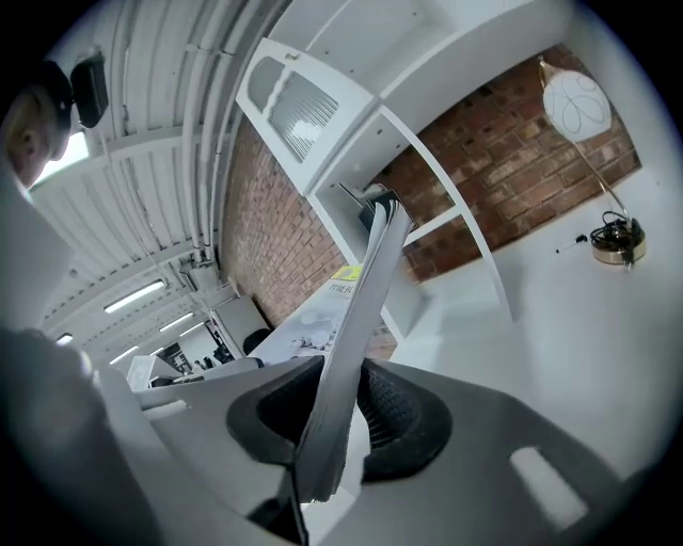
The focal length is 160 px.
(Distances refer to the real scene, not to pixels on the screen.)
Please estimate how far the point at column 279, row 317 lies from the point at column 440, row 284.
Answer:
They're about 174.4 cm apart.
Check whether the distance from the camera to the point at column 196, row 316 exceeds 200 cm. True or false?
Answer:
True.
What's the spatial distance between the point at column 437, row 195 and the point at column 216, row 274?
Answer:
Just about 417.6 cm.
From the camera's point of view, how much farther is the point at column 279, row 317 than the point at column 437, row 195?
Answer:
My estimate is 134.0 cm.
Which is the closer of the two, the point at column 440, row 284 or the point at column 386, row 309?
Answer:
That would be the point at column 386, row 309.
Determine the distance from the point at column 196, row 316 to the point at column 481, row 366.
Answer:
About 528.9 cm.
